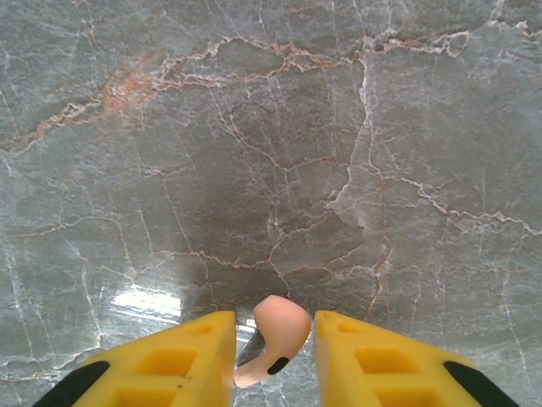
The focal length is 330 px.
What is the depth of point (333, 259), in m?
0.10
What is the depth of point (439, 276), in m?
0.10
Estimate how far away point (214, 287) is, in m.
0.10
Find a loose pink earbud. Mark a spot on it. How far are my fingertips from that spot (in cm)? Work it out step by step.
Where the fingertips would meet: at (275, 325), depth ≈ 9.3 cm
Loose pink earbud: at (284, 333), depth ≈ 8.8 cm
Ahead = object depth − fingertip depth = 8.8 − 9.3 = -0.5 cm
Right of the fingertips ≈ 0.2 cm
Down from the fingertips ≈ 0.0 cm
Distance = √(ahead² + right² + down²) = √((-0.5)² + 0.2² + 0.0²) = 0.5 cm
